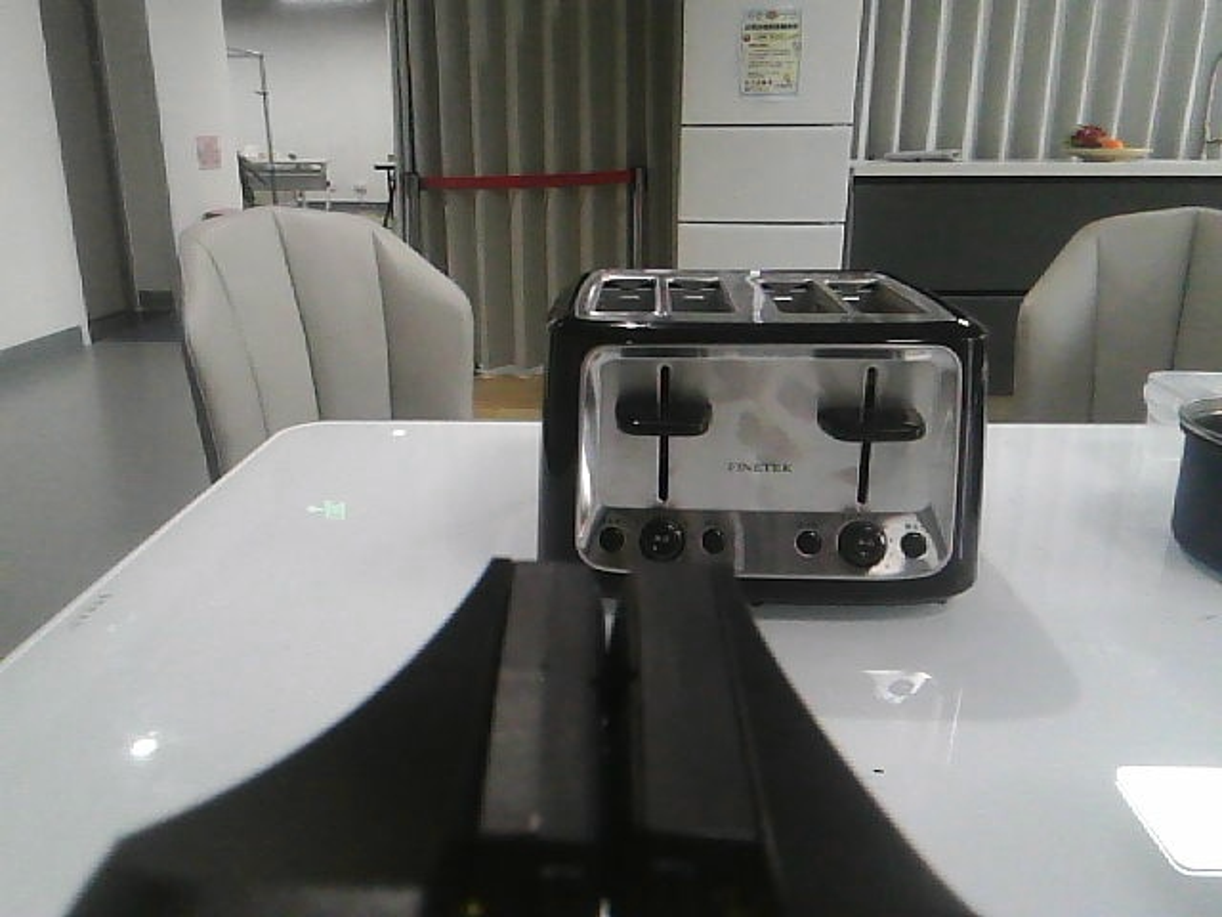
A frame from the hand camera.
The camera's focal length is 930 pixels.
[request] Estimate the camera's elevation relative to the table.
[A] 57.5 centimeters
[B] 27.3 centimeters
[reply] B
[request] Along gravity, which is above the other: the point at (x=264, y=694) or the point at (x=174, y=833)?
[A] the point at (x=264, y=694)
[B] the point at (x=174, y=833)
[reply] B
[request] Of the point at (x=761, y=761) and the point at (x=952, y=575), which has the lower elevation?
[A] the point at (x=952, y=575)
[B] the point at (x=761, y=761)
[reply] A
